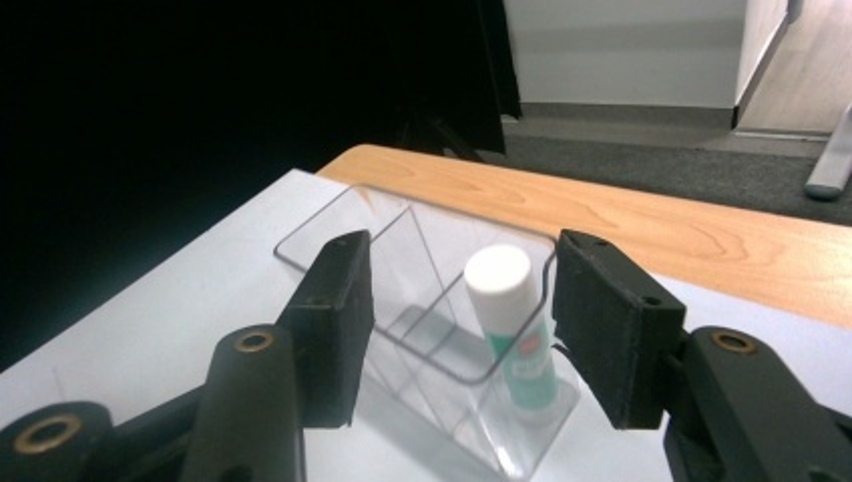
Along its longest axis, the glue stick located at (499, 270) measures 0.069 metres.
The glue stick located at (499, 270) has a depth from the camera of 0.160 metres.
